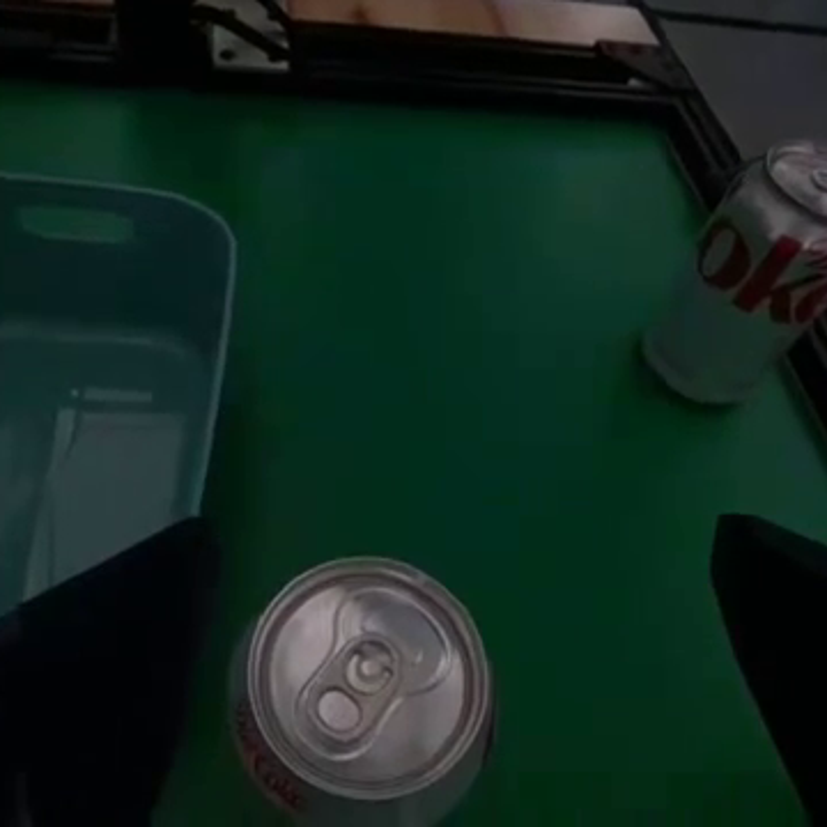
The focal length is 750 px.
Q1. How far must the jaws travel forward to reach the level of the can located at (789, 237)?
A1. around 22.9 centimetres

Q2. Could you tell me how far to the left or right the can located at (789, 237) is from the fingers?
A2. right 16.8 centimetres

